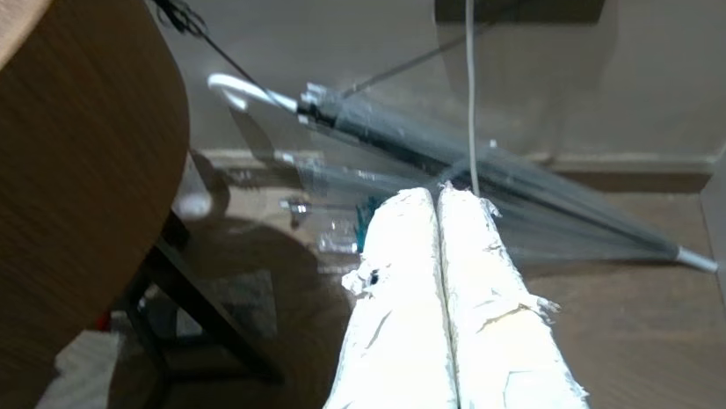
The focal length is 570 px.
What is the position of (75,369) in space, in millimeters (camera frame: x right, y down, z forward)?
(-402, 232, 782)

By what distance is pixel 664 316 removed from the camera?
0.741m

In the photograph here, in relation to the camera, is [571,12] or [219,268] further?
[219,268]

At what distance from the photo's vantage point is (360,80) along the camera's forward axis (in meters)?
0.718

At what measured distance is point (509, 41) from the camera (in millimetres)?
644

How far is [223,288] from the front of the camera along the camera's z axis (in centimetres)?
82.8

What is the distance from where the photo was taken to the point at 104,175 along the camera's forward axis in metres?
0.315

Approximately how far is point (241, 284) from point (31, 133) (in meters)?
0.580

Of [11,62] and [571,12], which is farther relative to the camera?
[571,12]

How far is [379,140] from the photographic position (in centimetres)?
71.1

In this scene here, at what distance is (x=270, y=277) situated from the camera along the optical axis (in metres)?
0.830

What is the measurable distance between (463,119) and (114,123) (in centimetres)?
52.2

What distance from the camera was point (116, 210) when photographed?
12.95 inches

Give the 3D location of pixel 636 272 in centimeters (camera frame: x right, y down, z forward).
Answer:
(38.7, 9.7, 77.6)

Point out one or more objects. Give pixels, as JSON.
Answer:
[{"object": "folded clear umbrella", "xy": [488, 177]}]

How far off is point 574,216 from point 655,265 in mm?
158

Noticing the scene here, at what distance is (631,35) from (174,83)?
1.603ft
